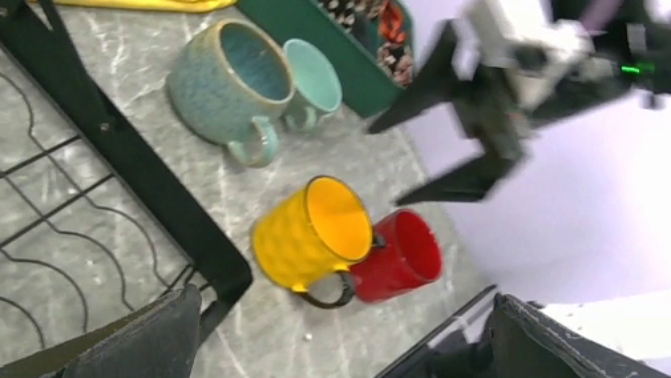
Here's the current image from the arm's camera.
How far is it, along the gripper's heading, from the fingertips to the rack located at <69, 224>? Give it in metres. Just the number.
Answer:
0.166
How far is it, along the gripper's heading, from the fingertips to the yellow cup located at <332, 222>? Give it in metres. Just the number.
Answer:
0.271
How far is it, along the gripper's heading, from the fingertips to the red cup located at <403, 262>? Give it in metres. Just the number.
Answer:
0.246
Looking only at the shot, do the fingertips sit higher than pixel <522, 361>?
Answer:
yes
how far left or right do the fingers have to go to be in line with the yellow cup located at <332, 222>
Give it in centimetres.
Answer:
3.0 to the left
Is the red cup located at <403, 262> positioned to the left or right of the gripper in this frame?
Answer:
right
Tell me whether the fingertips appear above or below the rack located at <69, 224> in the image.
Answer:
below
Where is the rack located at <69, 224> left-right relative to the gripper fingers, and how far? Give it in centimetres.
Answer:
21.3 to the left
